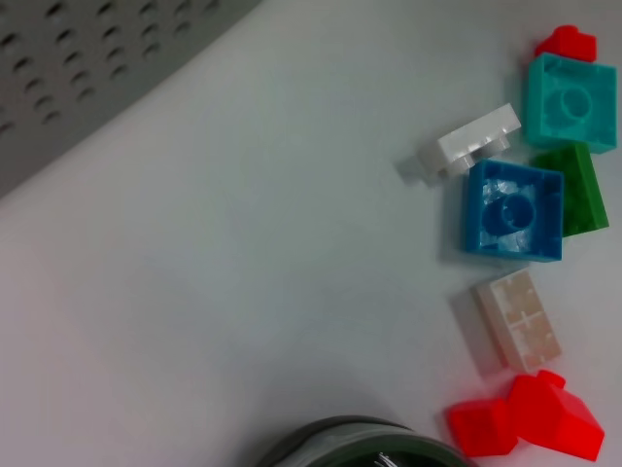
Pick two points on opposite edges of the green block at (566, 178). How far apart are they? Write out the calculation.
Actual size ≈ 3.0 cm
Edge pixels: (558, 150), (582, 232)
Size in the image = √((582 - 558)² + (232 - 150)²) = 85 px
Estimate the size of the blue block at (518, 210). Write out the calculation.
Actual size ≈ 3.3 cm
Edge pixels: (467, 206), (562, 214)
Size in the image = √((562 - 467)² + (214 - 206)²) = 95 px
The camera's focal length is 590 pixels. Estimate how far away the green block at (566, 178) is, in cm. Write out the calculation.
Depth = focal length × actual size / size in the image = 590 × 3.0 / 85 = 20.8 cm
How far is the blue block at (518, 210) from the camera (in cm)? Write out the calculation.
Depth = focal length × actual size / size in the image = 590 × 3.3 / 95 = 20.5 cm
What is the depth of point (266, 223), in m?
0.19
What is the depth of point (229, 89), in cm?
19.6
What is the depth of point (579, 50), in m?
0.22
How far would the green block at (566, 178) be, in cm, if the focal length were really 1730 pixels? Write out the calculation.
Depth = focal length × actual size / size in the image = 1730 × 3.0 / 85 = 61.1 cm
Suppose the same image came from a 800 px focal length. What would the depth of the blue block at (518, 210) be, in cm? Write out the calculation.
Depth = focal length × actual size / size in the image = 800 × 3.3 / 95 = 27.8 cm
